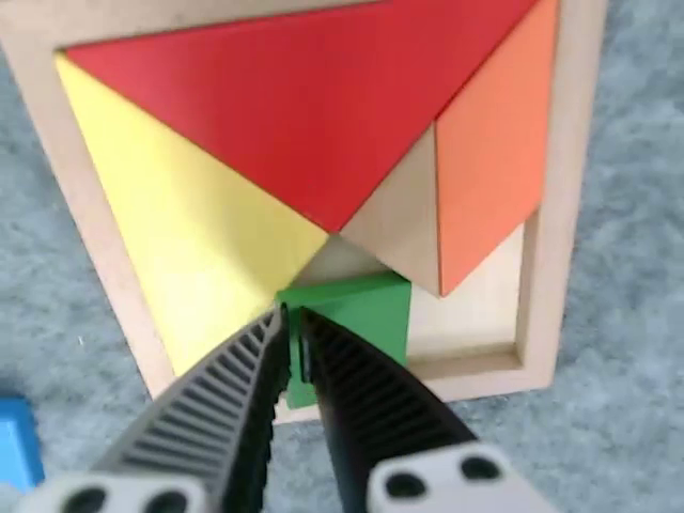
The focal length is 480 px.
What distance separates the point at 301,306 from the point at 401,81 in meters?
0.057

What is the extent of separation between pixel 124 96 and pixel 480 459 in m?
0.089

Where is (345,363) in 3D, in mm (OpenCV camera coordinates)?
(3, 23, 100)

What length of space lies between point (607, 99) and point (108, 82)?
95 millimetres

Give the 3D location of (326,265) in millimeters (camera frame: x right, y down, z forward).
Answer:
(-1, 4, 120)

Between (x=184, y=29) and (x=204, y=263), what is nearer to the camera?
(x=184, y=29)

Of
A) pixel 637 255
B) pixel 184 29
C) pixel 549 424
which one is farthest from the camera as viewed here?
pixel 549 424

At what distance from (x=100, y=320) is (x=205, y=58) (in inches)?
3.27

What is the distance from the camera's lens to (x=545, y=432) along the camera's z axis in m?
0.155

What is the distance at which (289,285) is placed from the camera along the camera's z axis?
12.2 centimetres

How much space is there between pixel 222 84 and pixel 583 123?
7.1 cm

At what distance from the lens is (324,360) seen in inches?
4.00

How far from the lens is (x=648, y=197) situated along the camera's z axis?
0.333 ft

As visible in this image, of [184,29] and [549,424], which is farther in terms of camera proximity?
[549,424]

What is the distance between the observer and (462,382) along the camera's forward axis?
5.36 inches

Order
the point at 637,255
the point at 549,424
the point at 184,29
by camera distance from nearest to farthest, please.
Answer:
the point at 184,29
the point at 637,255
the point at 549,424

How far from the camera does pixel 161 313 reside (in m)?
0.126

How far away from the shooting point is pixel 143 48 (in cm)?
8.8

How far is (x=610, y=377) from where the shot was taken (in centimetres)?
13.8

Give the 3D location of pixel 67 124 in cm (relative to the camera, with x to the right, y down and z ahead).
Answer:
(-5.1, -2.5, 9.6)

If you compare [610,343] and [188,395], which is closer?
[188,395]

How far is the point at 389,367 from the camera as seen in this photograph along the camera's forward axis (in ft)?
0.325

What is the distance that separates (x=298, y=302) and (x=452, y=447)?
0.052m
